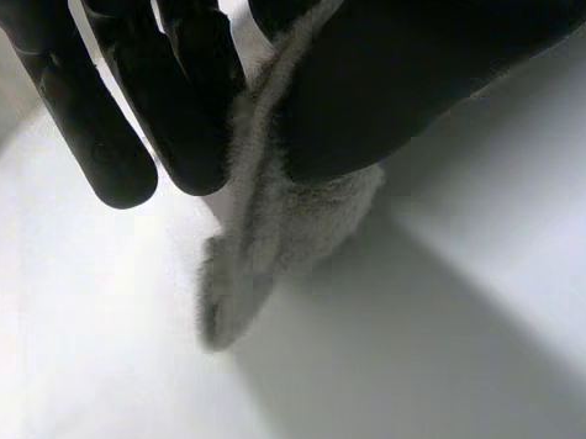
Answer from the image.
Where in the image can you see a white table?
500,369
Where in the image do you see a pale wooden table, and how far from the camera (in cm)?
I'd need a view that shows the pale wooden table, and this one doesn't.
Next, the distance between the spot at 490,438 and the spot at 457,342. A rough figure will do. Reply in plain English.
3 centimetres
